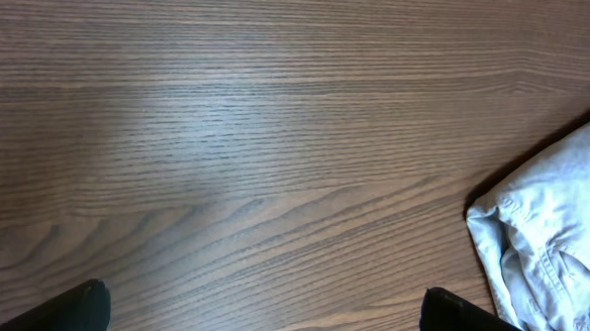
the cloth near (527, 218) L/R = Right
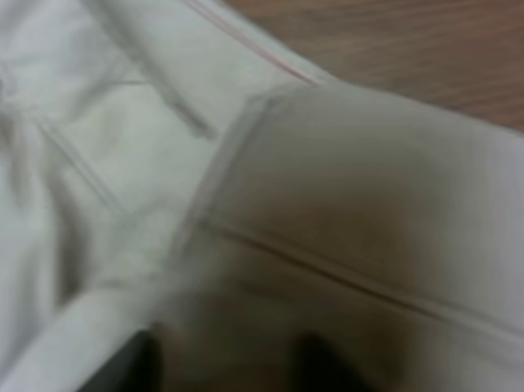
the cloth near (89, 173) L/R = Left
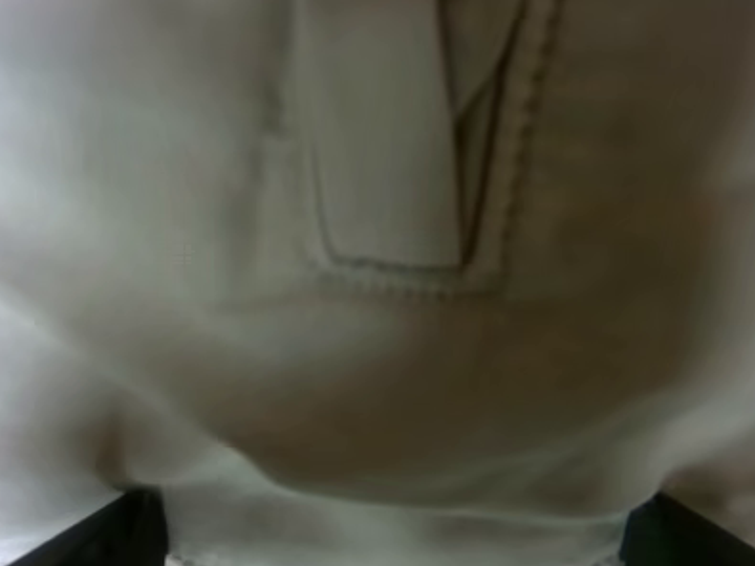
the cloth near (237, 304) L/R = Left
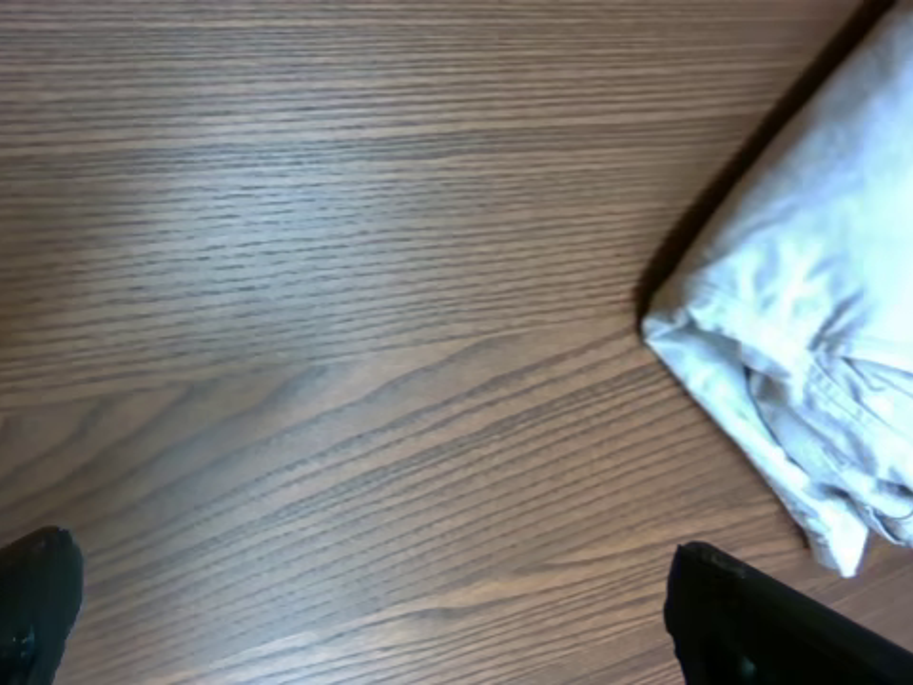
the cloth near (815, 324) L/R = Right
